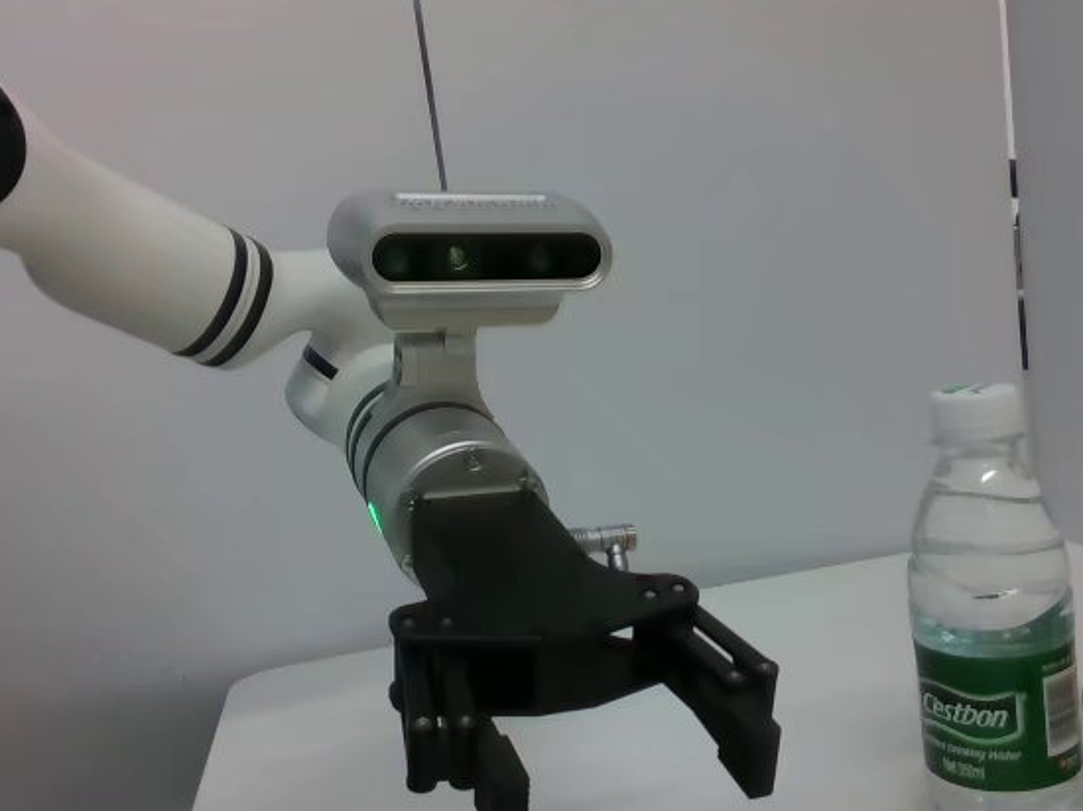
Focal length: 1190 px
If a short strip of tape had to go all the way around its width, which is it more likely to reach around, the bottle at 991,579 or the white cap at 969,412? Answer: the white cap
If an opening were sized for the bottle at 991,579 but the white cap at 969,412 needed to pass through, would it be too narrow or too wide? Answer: too wide
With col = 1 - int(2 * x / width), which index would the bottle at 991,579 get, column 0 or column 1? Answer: column 0
